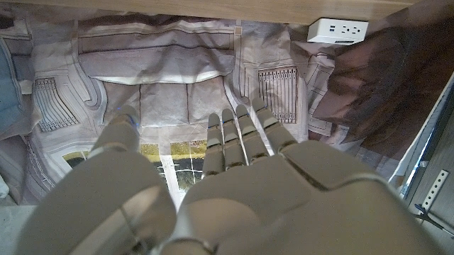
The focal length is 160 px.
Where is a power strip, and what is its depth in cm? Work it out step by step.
Position in the image: (338, 30)
Endpoints: (336, 43), (338, 19)
Size in pixels = √((338 − 336)² + (43 − 19)²) = 24 px
Real size ≈ 6.7 cm
Distance from the camera = focal length × real size / size in pixels = 160 × 6.7 / 24 = 44.7 cm
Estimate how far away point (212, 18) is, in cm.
55.0
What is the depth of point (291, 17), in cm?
47.0
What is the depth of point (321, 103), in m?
0.57
